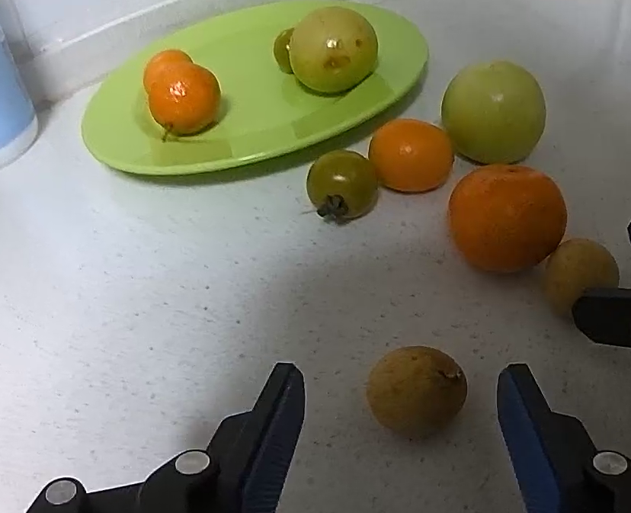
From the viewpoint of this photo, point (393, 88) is 23 centimeters away.
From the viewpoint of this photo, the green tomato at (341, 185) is 18 centimeters away.
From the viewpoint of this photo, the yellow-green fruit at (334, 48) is 23 centimeters away.
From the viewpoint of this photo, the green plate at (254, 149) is 21 centimeters away.
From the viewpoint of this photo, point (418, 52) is 25 centimeters away.
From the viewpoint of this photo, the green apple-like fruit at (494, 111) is 18 centimeters away.
